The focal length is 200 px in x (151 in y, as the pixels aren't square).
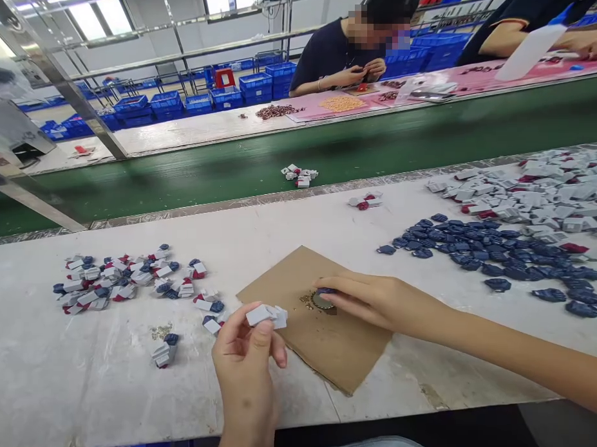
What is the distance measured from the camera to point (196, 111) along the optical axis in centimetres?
284.7

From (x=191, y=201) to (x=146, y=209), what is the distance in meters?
0.118

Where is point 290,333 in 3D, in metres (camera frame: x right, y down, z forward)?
(-0.010, 0.185, 0.264)

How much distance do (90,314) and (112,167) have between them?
69.2 centimetres

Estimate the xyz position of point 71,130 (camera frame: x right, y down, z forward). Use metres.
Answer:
(-3.756, -2.169, 2.507)

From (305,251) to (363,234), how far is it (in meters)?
0.111

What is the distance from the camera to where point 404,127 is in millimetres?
950

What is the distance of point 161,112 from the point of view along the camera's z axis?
2662 mm

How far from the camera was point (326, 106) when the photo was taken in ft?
2.935

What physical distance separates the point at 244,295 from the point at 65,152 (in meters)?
1.172

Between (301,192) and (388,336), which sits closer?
(388,336)

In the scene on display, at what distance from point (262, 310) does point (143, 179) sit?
28.47 inches

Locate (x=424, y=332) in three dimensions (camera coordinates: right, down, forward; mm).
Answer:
(102, 126, 217)

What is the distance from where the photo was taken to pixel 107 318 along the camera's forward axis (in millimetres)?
231

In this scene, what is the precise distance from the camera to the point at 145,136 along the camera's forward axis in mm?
723

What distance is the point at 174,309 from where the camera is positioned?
25.9 cm

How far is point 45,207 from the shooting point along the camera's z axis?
0.251 m

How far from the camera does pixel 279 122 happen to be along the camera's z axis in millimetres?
791

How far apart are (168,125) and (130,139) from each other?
21.4 centimetres
